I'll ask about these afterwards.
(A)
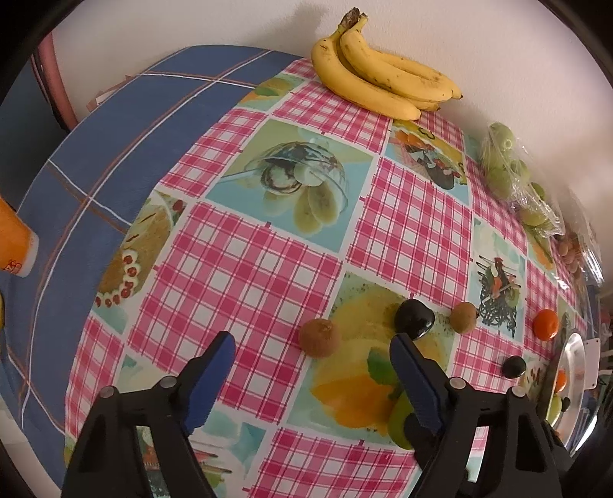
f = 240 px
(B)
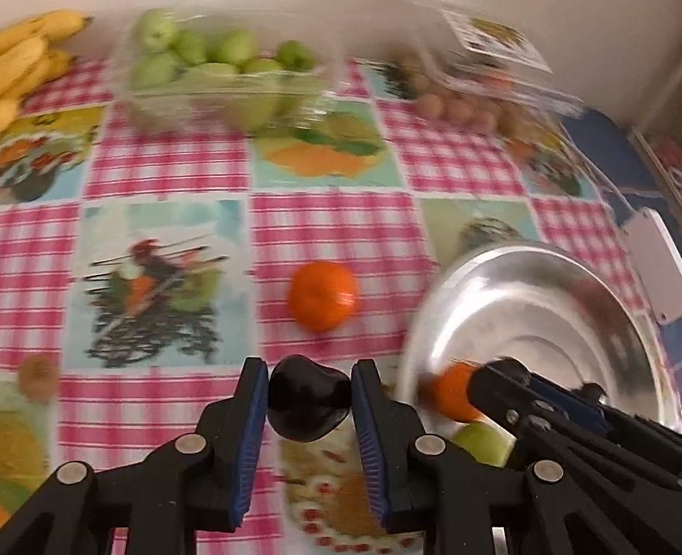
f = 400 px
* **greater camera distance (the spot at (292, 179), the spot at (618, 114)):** the spot at (618, 114)
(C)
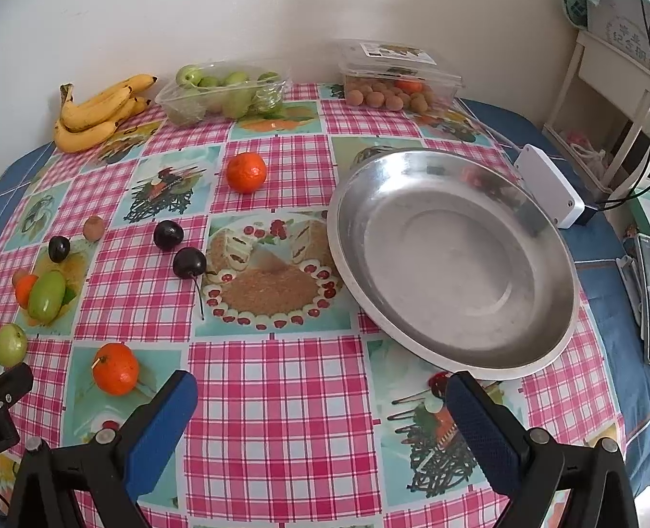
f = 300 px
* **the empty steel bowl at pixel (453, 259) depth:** 24.0 cm
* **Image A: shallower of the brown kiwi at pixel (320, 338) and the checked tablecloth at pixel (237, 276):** the brown kiwi
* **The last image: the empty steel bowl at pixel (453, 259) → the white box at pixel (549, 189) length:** 19.1 cm
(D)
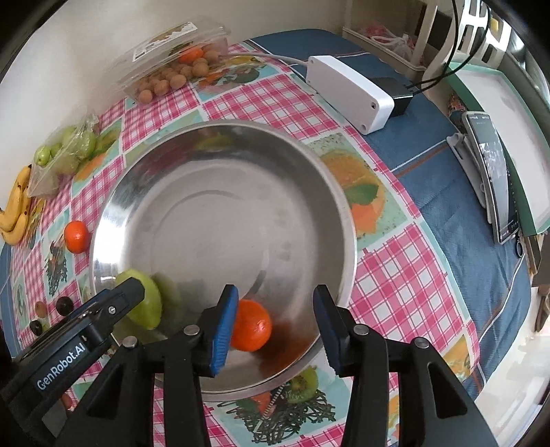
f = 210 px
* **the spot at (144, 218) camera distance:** 18.5 cm
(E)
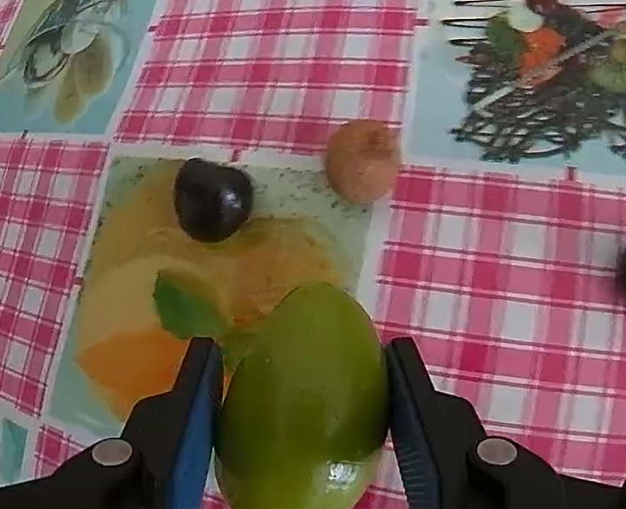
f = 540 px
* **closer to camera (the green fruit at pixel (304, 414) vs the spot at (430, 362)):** the green fruit at pixel (304, 414)
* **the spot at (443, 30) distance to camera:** 18.9 cm
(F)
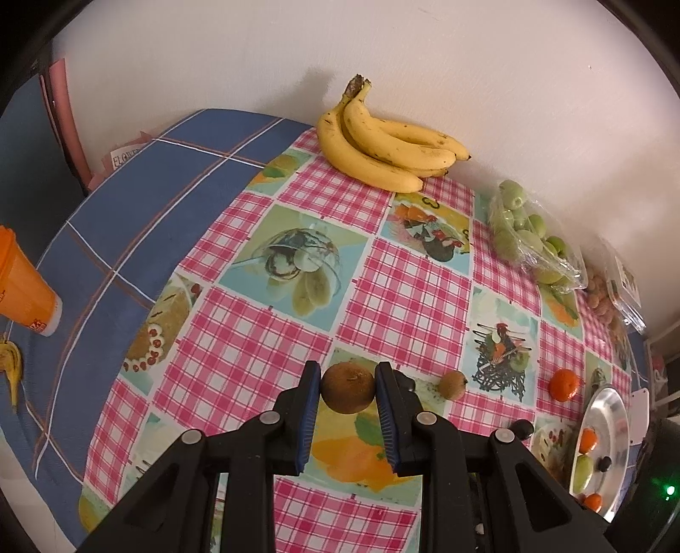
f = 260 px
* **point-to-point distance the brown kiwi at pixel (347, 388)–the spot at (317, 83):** 44.5 cm
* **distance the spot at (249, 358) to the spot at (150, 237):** 18.9 cm
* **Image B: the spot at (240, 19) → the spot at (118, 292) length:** 26.6 cm
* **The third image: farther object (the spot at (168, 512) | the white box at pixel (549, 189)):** the white box at pixel (549, 189)
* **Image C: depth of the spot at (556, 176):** 26.3 cm
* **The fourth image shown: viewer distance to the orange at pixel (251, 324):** 12.9 cm
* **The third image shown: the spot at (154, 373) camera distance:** 17.4 cm
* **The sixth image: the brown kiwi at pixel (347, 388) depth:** 10.8 cm
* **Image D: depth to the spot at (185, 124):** 21.3 cm
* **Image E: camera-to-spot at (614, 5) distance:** 17.2 cm
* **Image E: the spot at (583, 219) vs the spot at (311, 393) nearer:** the spot at (311, 393)
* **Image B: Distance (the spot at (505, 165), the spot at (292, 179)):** 20.5 cm
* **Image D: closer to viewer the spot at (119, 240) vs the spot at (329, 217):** the spot at (329, 217)
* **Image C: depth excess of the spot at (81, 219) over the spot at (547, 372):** 8.2 cm
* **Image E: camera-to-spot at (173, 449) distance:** 7.7 cm
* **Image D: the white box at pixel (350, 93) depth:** 17.2 cm
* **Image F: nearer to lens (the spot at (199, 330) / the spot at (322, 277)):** the spot at (199, 330)
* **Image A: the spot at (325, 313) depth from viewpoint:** 15.8 cm
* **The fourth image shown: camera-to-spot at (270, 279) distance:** 16.2 cm
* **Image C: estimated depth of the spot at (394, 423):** 16.3 cm
